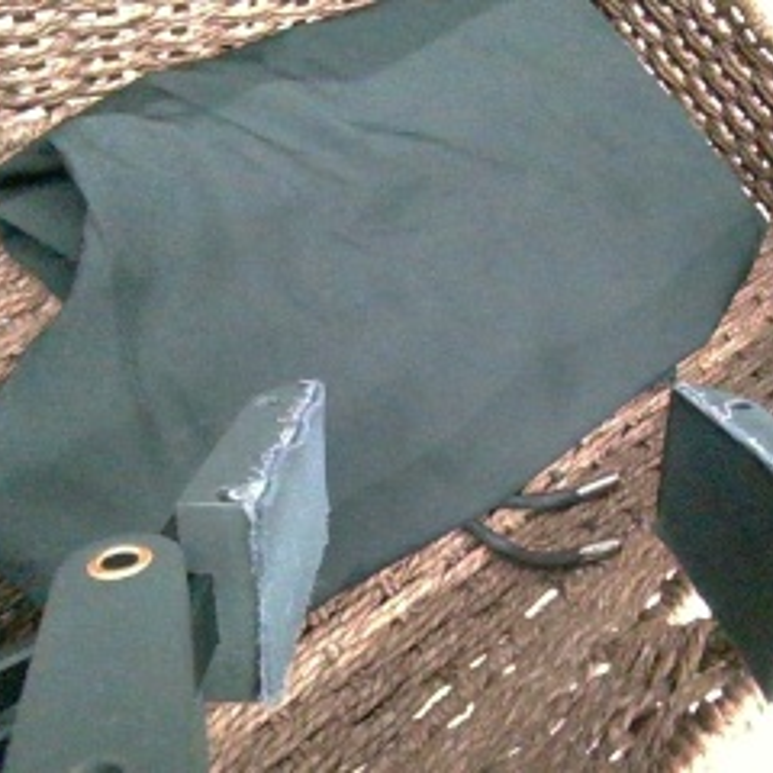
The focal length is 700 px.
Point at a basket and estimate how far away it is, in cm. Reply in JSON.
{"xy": [484, 665], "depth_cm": 23.9}
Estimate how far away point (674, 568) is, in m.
0.218
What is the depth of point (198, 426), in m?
0.179
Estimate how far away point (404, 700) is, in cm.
22.9
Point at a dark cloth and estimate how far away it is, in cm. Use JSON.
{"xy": [407, 207], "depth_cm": 23.7}
